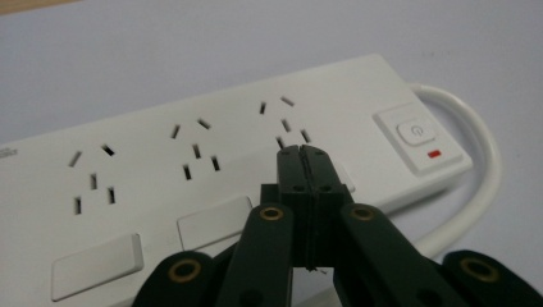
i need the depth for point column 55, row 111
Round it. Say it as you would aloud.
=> Seventeen centimetres
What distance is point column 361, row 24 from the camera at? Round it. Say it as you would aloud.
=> Twenty-three centimetres
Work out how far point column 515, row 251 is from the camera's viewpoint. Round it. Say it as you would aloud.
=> Thirteen centimetres
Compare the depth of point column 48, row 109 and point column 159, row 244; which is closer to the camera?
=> Point column 159, row 244
